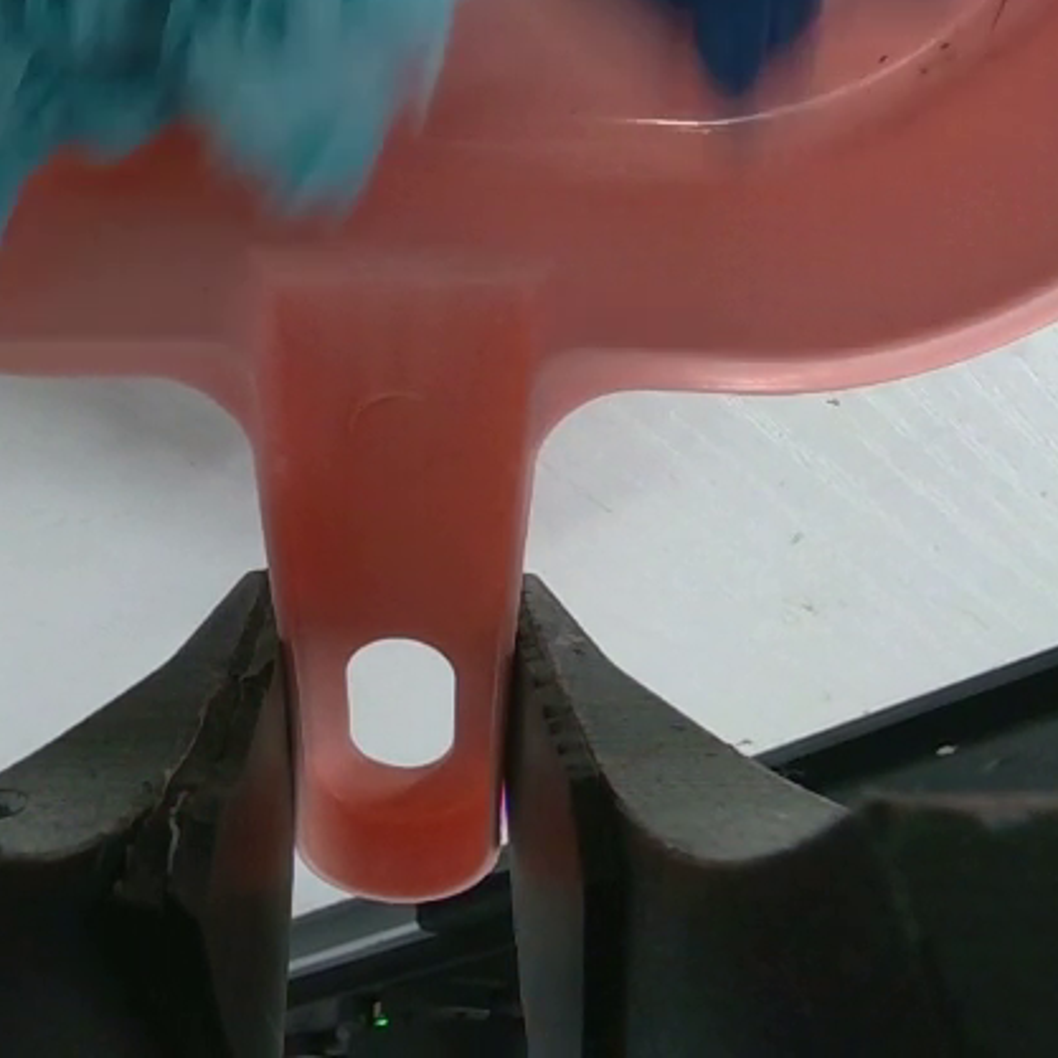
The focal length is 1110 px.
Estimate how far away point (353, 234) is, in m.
0.110
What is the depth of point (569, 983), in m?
0.072
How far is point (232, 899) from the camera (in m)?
0.079
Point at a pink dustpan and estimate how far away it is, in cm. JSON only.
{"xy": [602, 244], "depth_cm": 11.2}
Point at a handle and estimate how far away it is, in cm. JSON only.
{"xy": [399, 359], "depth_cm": 10.6}
